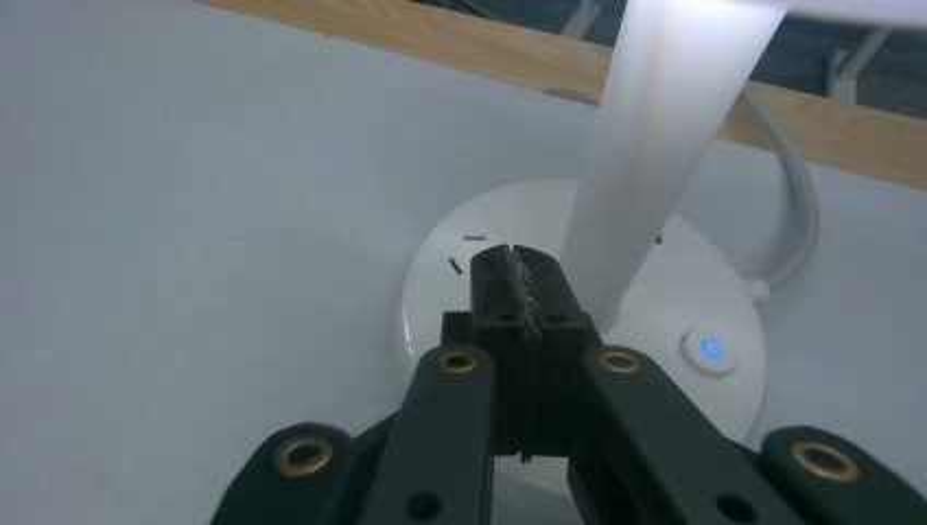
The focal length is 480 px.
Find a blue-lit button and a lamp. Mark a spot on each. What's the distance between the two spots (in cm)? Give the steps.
Blue-lit button: pixel (709, 351), depth ≈ 14.5 cm
Lamp: pixel (665, 296), depth ≈ 15.6 cm
Difference across the image ≈ 1.8 cm
Depth difference = 15.6 - 14.5 = 1.1 cm
Straight-line distance = sqrt(difference across the image^2 + depth difference^2) = sqrt(1.8^2 + 1.1^2) = 2.1 cm
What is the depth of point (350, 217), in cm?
21.1
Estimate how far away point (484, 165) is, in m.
0.233
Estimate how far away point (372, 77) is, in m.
0.272
